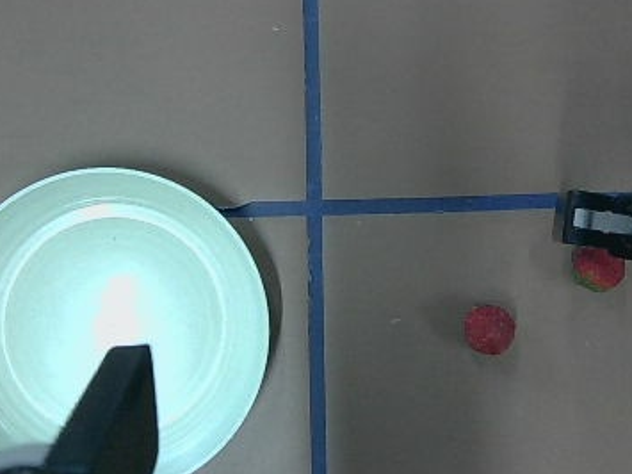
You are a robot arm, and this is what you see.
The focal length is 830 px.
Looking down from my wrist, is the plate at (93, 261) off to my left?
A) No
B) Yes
B
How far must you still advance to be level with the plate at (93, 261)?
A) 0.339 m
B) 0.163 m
A
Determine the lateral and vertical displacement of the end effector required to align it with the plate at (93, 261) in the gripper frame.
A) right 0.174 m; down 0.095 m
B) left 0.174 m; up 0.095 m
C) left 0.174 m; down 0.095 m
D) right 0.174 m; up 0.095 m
C
